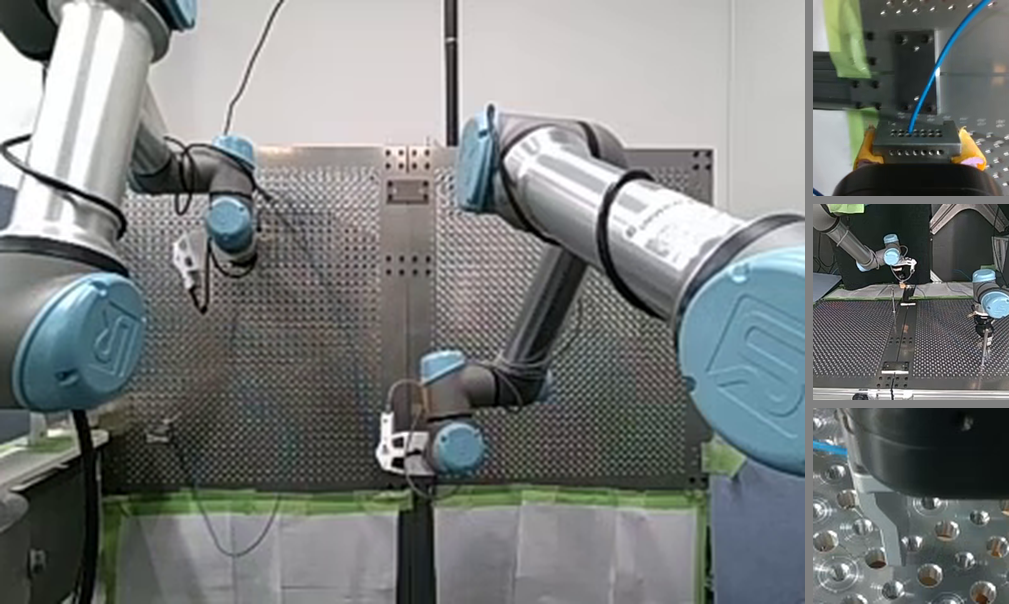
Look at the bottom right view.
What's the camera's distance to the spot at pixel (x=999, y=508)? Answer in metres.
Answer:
0.177 metres
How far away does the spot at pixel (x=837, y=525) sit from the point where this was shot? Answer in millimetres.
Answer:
173 millimetres
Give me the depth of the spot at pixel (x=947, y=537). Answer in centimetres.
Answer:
17.5 centimetres
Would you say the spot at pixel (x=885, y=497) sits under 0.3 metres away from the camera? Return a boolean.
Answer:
true
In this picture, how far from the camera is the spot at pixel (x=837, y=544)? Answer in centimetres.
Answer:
16.8 centimetres
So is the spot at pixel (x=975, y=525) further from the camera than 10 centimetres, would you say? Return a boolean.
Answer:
true
